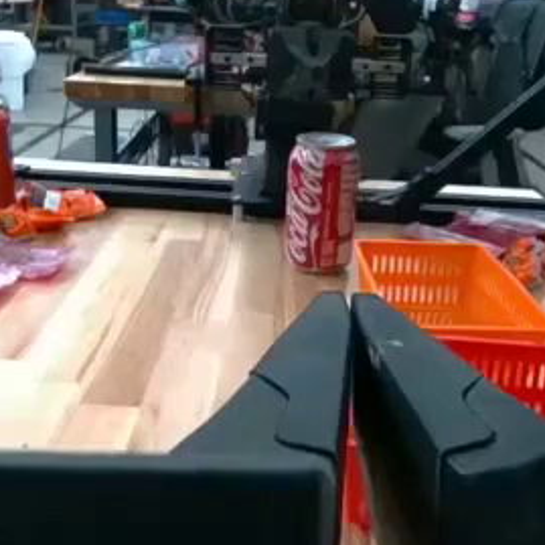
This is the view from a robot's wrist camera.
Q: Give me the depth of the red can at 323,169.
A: 23.0 inches.
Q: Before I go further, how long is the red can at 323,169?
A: 4.9 inches.
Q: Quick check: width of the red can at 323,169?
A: 2.6 inches.
